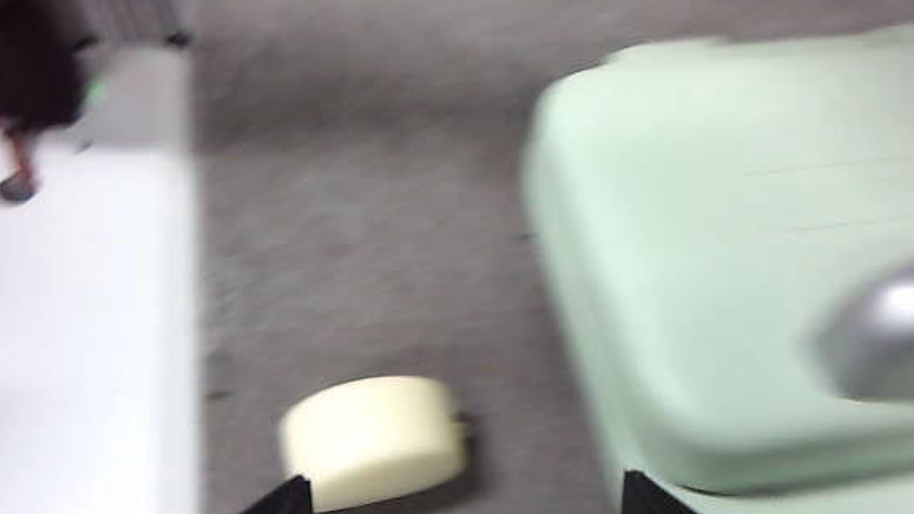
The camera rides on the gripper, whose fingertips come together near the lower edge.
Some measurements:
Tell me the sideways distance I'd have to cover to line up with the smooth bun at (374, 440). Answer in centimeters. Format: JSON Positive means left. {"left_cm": 3.2}
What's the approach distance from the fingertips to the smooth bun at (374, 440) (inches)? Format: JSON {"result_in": 4.5}
